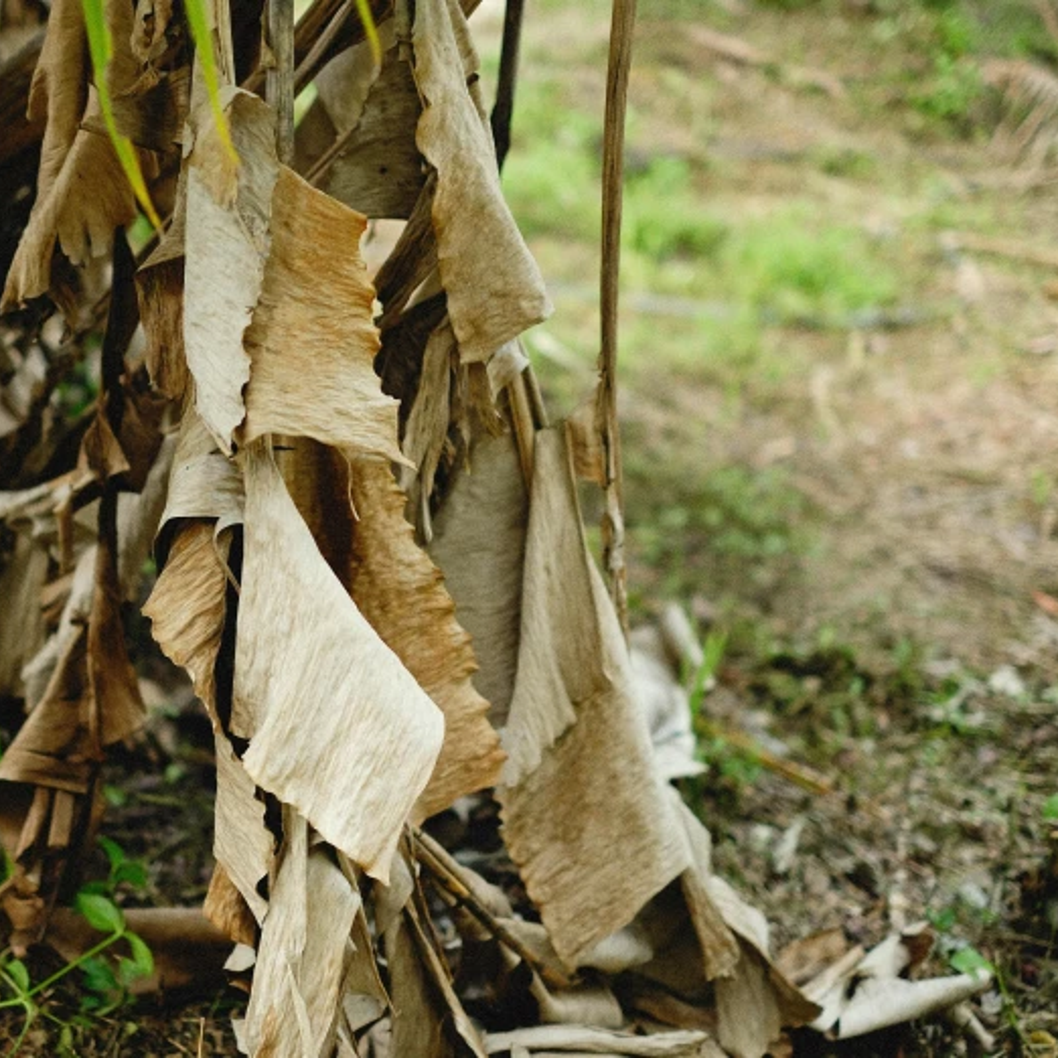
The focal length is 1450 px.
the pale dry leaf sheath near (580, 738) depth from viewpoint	1070mm
